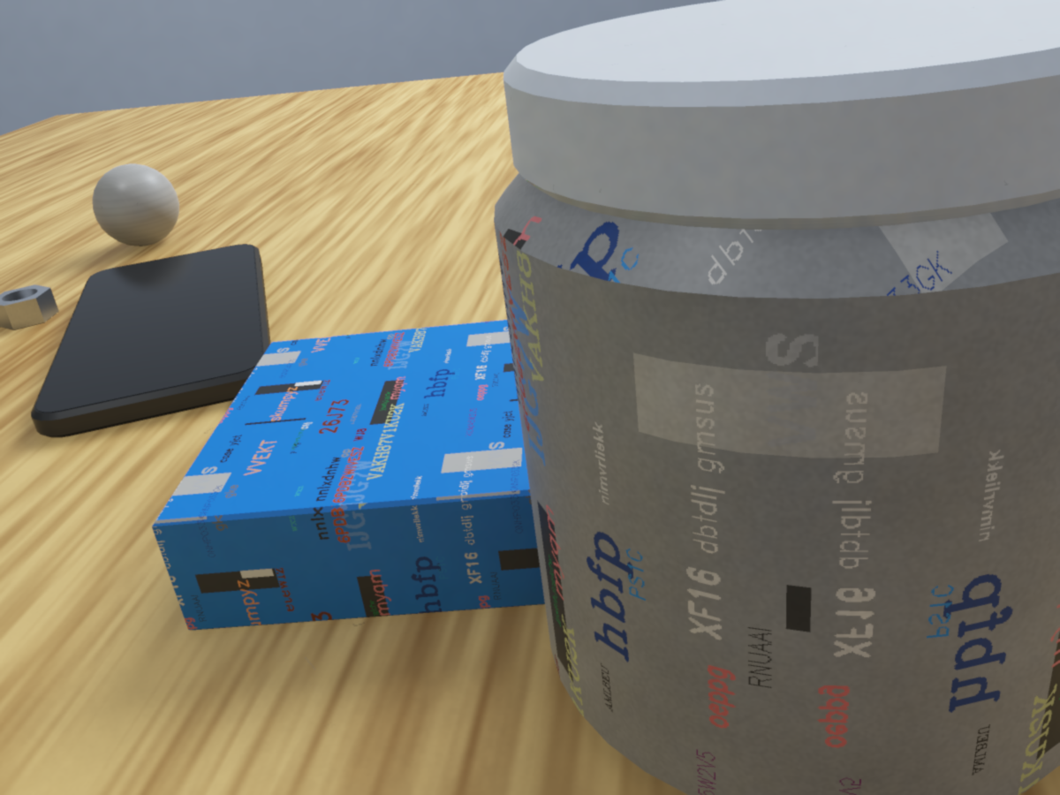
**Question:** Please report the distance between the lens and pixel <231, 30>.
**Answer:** ~288.5 centimetres

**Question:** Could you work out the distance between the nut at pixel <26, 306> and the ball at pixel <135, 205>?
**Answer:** ~8.3 centimetres

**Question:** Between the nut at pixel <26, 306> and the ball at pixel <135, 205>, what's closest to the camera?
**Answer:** the nut

